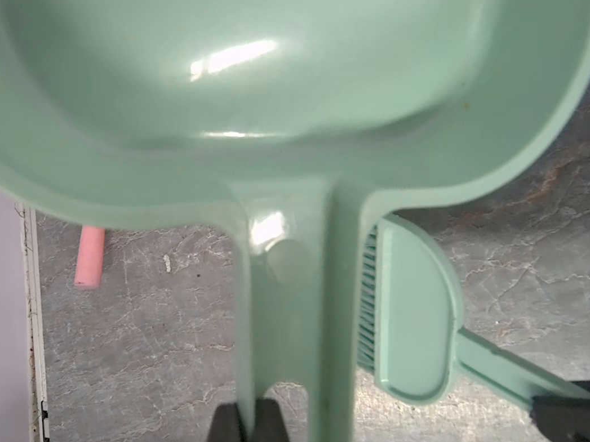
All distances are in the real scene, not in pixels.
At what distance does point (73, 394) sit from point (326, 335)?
42.6 cm

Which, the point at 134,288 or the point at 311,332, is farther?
the point at 134,288

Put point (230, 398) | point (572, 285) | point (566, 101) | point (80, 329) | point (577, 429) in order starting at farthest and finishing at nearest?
point (80, 329) → point (230, 398) → point (572, 285) → point (577, 429) → point (566, 101)

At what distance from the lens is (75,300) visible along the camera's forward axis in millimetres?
395

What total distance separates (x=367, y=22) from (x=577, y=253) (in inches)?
12.45

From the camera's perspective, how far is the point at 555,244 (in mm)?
330

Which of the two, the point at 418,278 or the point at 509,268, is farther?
the point at 509,268

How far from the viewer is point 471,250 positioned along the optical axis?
33.9cm

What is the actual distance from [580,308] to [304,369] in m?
0.316

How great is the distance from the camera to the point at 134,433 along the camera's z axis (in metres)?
0.386

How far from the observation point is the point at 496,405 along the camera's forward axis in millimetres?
337

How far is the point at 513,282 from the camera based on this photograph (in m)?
0.335

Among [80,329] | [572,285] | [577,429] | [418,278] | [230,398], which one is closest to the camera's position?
[577,429]

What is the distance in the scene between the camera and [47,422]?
406 millimetres

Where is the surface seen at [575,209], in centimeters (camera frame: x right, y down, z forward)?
(21.0, -0.9, 32.9)

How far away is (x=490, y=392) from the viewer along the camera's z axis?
0.338 metres

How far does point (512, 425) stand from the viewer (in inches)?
13.22

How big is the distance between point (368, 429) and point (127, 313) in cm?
25.5

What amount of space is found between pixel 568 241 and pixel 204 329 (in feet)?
1.026

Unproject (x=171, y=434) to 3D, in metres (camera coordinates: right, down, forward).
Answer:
(-0.128, 0.204, 0.379)

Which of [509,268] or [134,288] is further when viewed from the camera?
[134,288]

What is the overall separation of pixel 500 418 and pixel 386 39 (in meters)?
0.339

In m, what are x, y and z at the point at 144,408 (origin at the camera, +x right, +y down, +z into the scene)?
(-0.160, 0.184, 0.384)
